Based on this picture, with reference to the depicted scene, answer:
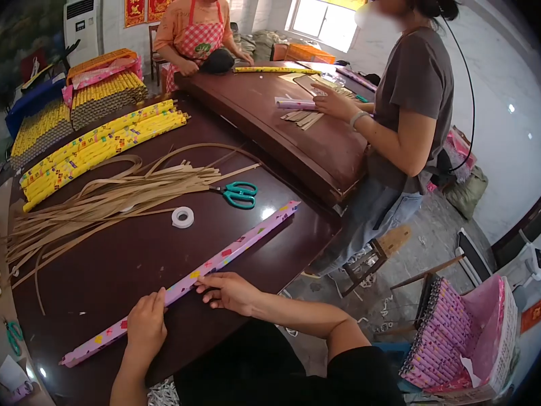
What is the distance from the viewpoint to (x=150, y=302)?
0.29 metres

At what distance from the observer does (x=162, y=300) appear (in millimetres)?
310

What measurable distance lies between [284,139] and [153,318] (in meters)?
0.58

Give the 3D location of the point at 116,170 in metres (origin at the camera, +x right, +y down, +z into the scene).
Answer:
(-0.464, -0.100, 0.499)

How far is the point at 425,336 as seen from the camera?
64.4cm

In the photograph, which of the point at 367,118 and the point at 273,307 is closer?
the point at 273,307

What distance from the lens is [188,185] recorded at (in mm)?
524

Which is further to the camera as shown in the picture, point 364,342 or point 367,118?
point 367,118

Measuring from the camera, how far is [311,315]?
13.08 inches

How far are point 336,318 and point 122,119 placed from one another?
88.3 cm

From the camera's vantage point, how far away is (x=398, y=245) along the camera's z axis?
94.7 cm

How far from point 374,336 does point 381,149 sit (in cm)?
128.8

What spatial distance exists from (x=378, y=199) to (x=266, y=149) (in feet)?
1.34

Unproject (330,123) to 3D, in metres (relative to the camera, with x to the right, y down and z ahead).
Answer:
(0.244, -0.314, 0.766)

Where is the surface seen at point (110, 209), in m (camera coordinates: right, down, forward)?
(-0.408, 0.016, 0.417)

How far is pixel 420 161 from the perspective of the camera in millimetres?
389

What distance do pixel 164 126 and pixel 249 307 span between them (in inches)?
25.42

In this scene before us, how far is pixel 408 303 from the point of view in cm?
122.6

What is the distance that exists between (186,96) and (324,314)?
973 millimetres

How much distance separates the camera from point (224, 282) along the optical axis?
34.6 cm
